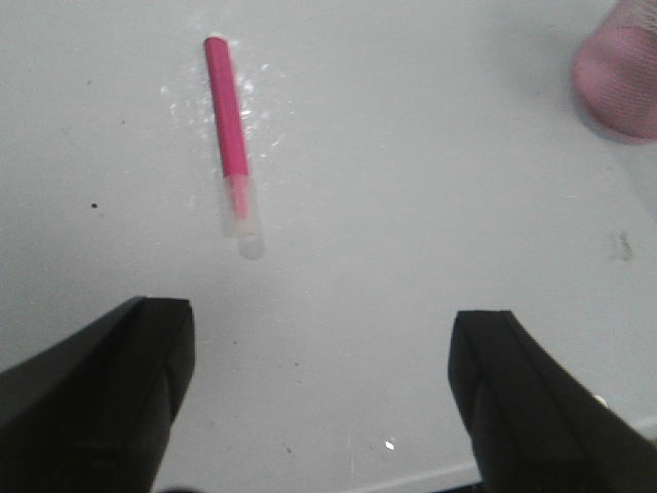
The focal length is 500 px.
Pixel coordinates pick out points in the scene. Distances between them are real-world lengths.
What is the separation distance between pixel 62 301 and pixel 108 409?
0.802ft

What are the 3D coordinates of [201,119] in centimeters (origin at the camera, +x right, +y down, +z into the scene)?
(-8.1, -6.6, 32.0)

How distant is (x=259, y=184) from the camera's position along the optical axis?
1.015 ft

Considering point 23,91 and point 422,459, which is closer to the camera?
point 422,459

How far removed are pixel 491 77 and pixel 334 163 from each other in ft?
0.391

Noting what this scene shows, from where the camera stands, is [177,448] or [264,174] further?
[264,174]

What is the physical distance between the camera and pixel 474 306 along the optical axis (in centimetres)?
29.2

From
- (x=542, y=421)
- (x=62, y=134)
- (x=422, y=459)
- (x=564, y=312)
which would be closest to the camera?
(x=542, y=421)

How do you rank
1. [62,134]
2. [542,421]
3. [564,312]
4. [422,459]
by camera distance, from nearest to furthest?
[542,421] → [422,459] → [564,312] → [62,134]

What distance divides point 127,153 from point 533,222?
252 mm

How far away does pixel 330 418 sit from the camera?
0.904 ft

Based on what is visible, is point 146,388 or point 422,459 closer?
point 146,388

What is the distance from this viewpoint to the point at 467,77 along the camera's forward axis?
330mm

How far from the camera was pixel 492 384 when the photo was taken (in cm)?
8.5

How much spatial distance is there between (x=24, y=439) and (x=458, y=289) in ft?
0.836

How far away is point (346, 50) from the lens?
1.098 ft

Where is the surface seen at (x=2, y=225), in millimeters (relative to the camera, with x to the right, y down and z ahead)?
(-195, 1, 303)

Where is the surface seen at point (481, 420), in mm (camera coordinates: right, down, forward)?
(27, 34, 88)

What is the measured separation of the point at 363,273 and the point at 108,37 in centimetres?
23.0

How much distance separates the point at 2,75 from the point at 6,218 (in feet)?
0.322

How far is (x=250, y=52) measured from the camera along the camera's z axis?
1.094 feet

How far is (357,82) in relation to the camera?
328 mm

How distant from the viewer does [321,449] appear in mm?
272
